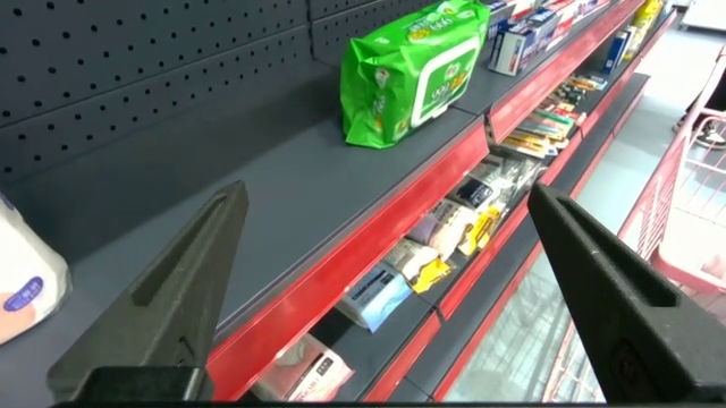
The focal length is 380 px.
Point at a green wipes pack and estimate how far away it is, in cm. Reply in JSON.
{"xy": [406, 67], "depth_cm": 33.8}
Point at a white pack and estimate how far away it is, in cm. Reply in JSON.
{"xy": [34, 268], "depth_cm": 25.0}
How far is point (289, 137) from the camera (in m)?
0.420
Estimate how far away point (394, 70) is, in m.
0.339
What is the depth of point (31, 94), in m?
0.367
